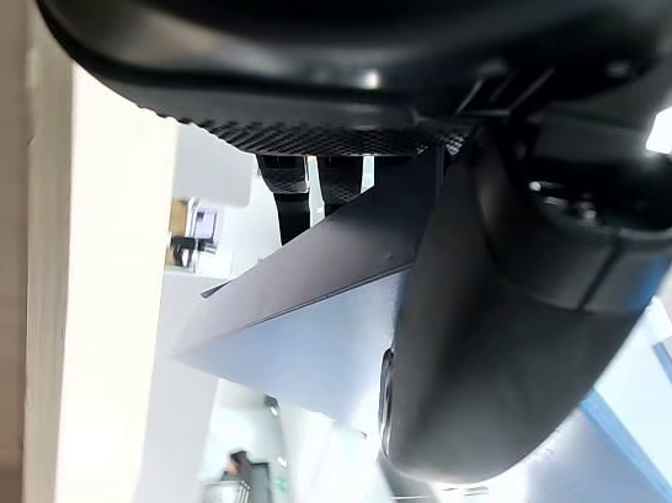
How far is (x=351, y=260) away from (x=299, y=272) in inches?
1.03

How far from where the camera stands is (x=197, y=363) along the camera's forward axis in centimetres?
16.7

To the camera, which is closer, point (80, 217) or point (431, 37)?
point (431, 37)

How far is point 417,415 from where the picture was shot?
0.231ft

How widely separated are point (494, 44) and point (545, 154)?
0.049 feet

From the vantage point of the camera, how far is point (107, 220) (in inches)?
6.37

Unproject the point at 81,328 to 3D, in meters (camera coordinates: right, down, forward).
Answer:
(-0.111, 0.034, 0.166)

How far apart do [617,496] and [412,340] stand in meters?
0.199

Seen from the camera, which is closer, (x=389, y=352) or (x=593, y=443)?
(x=389, y=352)

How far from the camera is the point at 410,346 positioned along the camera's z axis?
0.070m

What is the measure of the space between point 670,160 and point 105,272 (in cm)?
19.5

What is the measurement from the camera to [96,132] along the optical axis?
0.151 meters

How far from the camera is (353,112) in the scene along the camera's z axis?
0.179ft

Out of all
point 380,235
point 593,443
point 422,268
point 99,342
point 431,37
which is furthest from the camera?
point 99,342

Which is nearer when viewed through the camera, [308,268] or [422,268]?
[422,268]

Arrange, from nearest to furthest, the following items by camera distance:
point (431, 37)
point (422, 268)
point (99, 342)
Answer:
1. point (431, 37)
2. point (422, 268)
3. point (99, 342)

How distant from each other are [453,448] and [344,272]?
47 millimetres

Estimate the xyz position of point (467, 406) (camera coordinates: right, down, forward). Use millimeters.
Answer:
(22, 26, 61)

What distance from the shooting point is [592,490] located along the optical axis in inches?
7.14

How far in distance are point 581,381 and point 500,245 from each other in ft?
0.081

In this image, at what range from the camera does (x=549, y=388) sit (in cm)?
5.2

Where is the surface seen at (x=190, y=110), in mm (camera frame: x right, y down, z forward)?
(-24, -23, 63)

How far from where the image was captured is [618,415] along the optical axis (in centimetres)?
13.9
